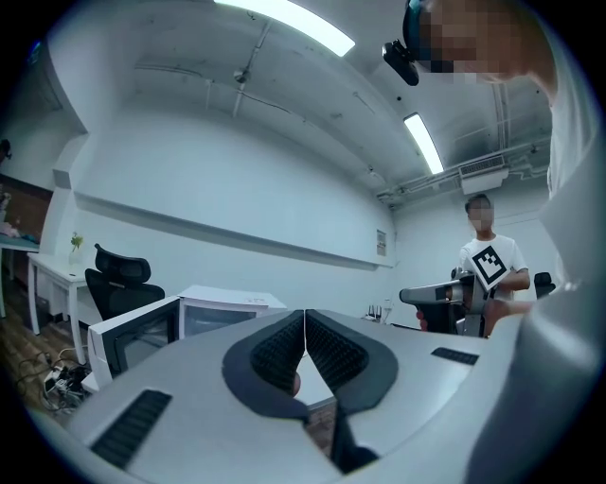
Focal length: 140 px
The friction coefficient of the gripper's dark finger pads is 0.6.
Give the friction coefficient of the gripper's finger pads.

The gripper's finger pads have a friction coefficient of 0.6.

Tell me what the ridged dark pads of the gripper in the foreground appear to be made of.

They look like they are made of black rubber or a flexible plastic.

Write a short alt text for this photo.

A fisheye view past a gripper's dark jaws shows people in a white room with office furniture.

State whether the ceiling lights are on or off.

switched on

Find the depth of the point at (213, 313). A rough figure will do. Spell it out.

sixty-five centimetres

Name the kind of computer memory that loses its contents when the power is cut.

volatile memory, such as RAM

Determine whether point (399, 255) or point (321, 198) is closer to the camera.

point (321, 198)

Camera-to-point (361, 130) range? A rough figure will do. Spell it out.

one hundred seventy-seven centimetres

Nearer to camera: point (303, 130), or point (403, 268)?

point (303, 130)

